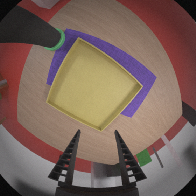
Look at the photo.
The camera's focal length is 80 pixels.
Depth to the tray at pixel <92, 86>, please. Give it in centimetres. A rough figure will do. Its depth is about 28 centimetres.
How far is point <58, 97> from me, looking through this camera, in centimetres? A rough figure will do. 29 centimetres.
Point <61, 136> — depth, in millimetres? Around 410 millimetres.
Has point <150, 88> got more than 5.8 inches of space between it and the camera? Yes
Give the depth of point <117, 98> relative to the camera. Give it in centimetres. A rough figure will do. Somewhere near 31 centimetres.
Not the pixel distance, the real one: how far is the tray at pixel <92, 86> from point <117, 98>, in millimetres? About 113 millimetres, straight-line.
